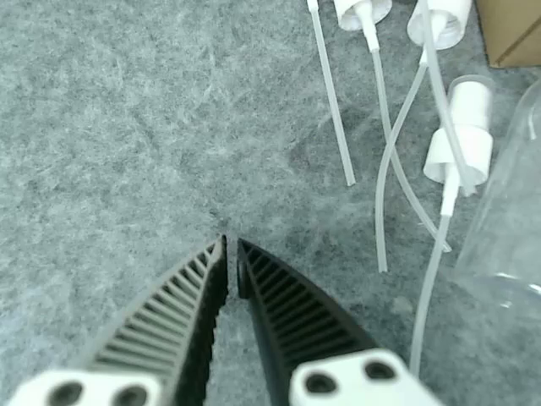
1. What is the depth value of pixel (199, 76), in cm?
16.0
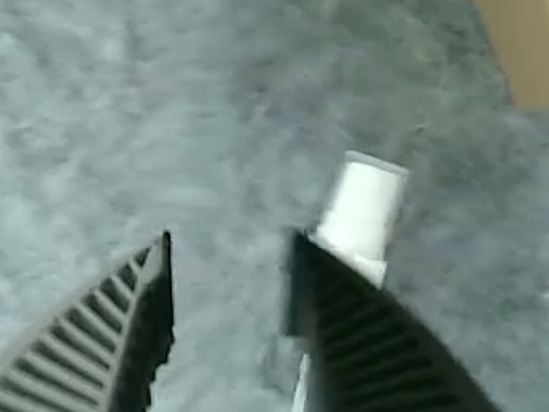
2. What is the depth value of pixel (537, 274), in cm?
19.0
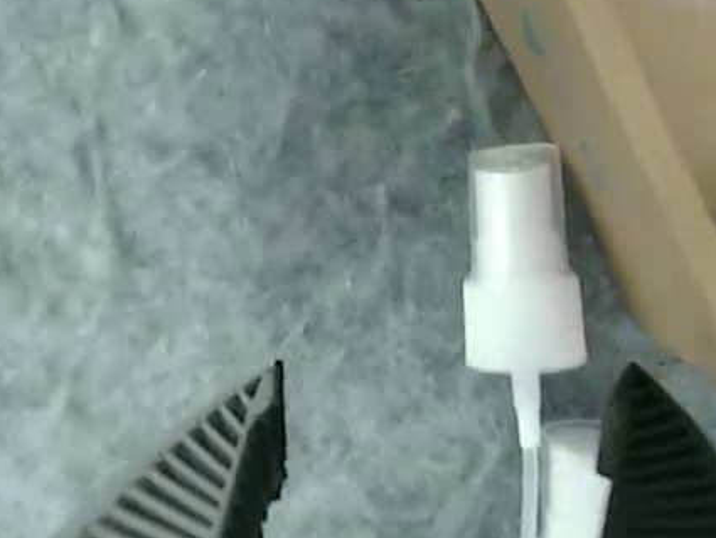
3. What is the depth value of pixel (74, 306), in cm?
16.1
